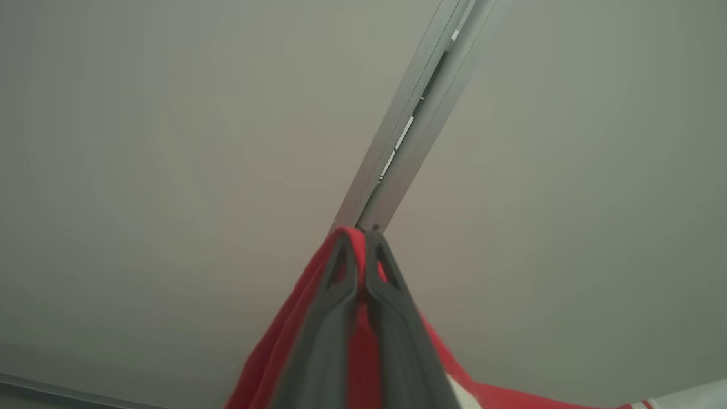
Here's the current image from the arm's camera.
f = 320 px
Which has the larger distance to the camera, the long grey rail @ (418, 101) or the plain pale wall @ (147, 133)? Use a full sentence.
In terms of distance to the camera, between the long grey rail @ (418, 101) and the plain pale wall @ (147, 133) the larger belongs to the long grey rail.
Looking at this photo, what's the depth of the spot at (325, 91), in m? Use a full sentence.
The distance between the lens and the spot at (325, 91) is 0.343 m.
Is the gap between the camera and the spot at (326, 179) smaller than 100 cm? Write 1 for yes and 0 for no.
1
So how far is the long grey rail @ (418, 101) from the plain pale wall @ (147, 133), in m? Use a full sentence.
A straight line from the long grey rail @ (418, 101) to the plain pale wall @ (147, 133) would be 0.291 m long.
